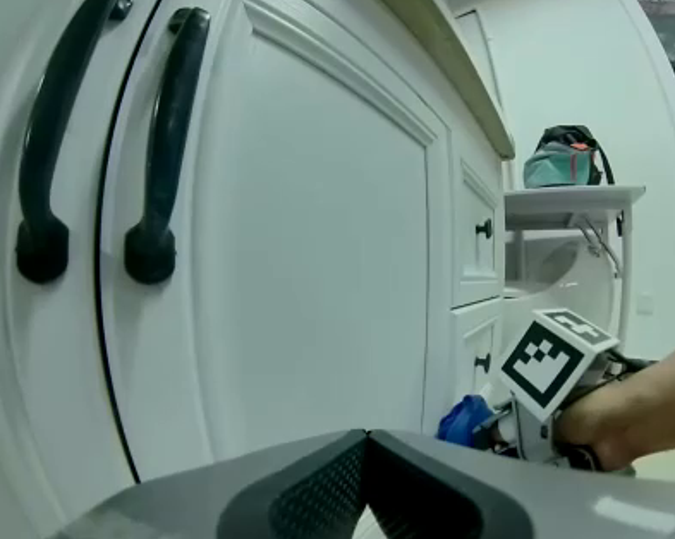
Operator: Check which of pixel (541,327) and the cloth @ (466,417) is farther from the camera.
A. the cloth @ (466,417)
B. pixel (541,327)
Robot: A. the cloth @ (466,417)
